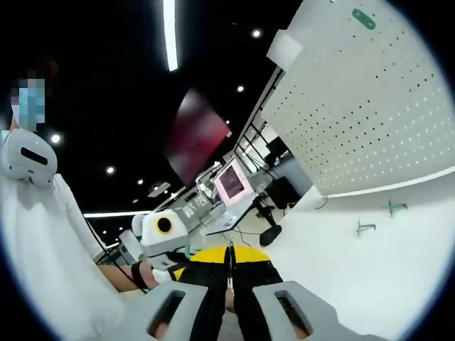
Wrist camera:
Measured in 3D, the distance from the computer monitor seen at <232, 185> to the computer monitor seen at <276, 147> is 221 cm.
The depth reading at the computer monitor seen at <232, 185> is 90 cm.
